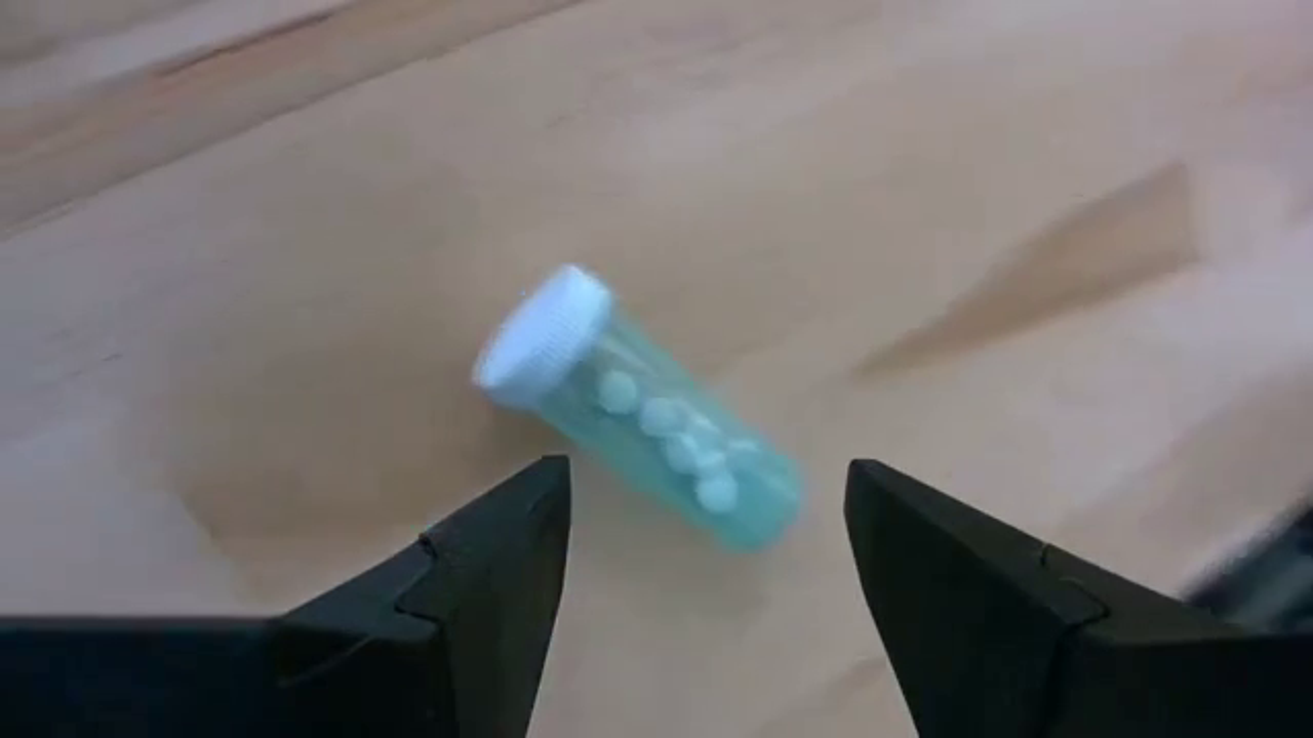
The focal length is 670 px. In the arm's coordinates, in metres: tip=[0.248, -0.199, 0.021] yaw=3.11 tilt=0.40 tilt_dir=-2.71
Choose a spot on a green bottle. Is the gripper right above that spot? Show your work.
Green bottle: at (647, 441)
Spot straight below the gripper: (668, 450)
Offset right in the picture: about -0.004 m
Offset up in the picture: about 0.002 m
Picture right, in the arm's axes = (cos(yaw), sin(yaw)) = (cos(3.11), sin(3.11)) = (-1.000, 0.032)
Picture up, in the arm's axes = (-sin(yaw), cos(yaw)) = (-0.032, -1.000)
Move = offset right * picture right + offset up * picture up = -0.004 * (-1.000, 0.032) + 0.002 * (-0.032, -1.000) = (0.004, -0.002) m
Goal = tip + move = (0.248, -0.199) + (0.004, -0.002) = (0.252, -0.201) m
Length of the move = sqrt(0.004^2 + (-0.002)^2) = 0.004 m
Lined up (within 0.02 m)? 0.004 < 0.02, so yes
